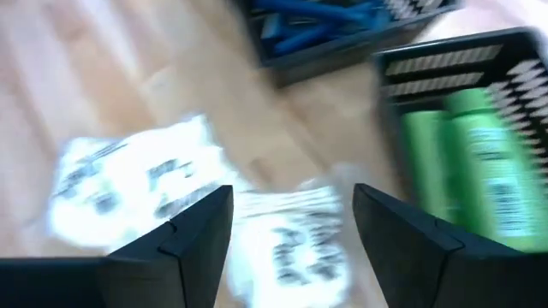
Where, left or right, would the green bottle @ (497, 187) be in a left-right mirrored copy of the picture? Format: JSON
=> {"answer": "left"}
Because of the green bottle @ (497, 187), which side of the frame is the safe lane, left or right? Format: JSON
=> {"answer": "left"}
